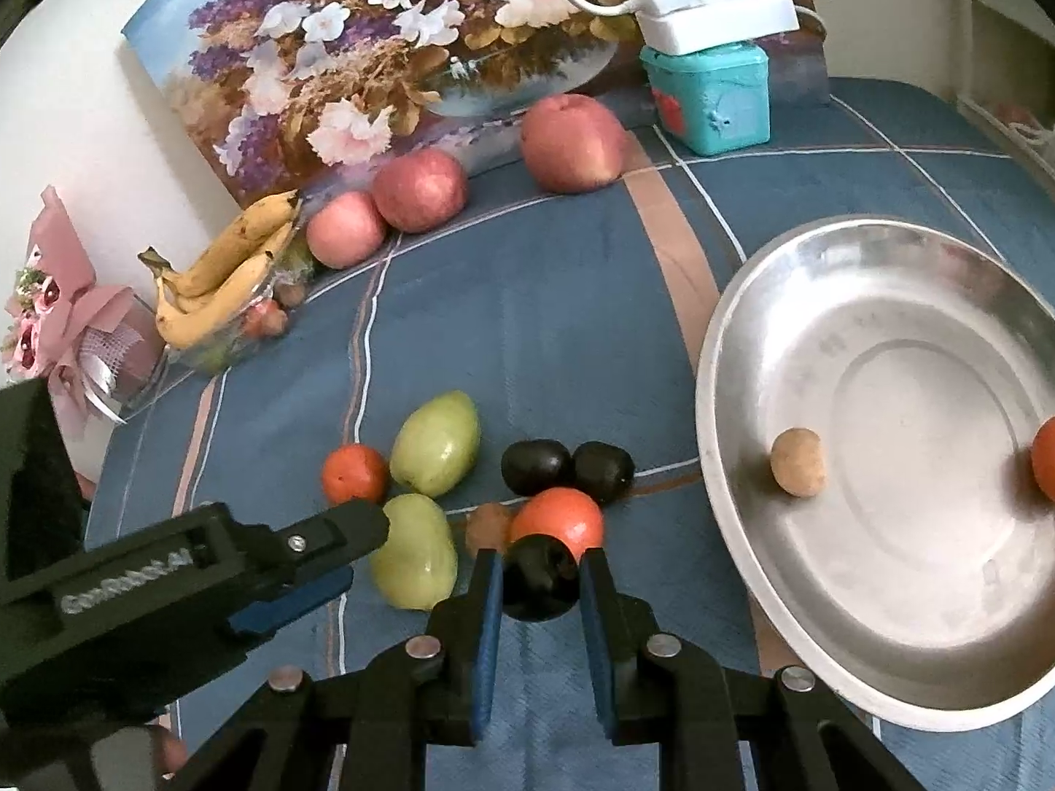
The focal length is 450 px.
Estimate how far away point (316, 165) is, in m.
0.326
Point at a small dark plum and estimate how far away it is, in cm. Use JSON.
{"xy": [543, 589], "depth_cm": 11.7}
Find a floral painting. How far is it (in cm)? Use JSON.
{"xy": [446, 72], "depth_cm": 27.0}
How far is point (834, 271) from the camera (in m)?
0.176
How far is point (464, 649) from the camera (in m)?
0.079
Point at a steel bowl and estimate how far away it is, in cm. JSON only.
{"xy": [871, 582], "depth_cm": 13.2}
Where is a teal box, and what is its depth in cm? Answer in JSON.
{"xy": [713, 92], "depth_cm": 21.6}
